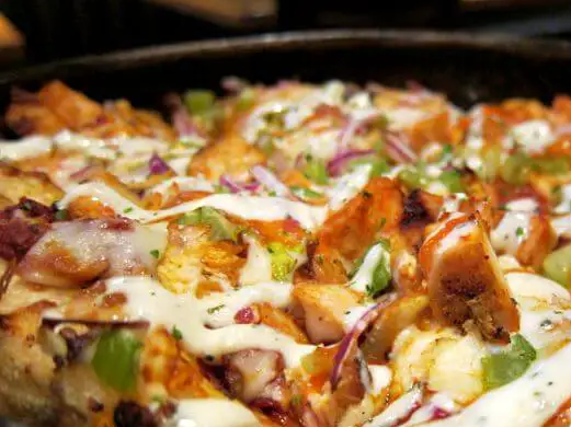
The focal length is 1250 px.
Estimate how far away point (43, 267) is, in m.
0.267
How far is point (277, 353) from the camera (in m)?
0.265
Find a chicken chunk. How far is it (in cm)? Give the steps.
Location: (468, 278)
Edges: (441, 224), (500, 341)
Span in the image = √((500 - 441)² + (341 - 224)²) = 131 px
Actual span ≈ 2.8 cm
Distance = focal length × actual span / span in the image = 1250 × 2.8 / 131 = 26.7 cm
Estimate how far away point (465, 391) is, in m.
0.258
